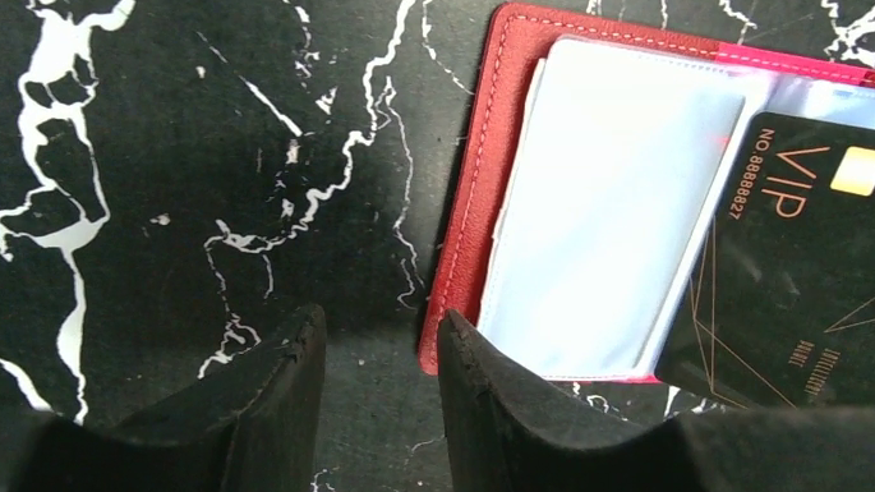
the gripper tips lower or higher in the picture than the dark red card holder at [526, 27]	lower
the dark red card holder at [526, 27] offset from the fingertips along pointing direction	4.2 cm
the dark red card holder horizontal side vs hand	right
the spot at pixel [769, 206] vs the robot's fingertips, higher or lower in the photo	higher
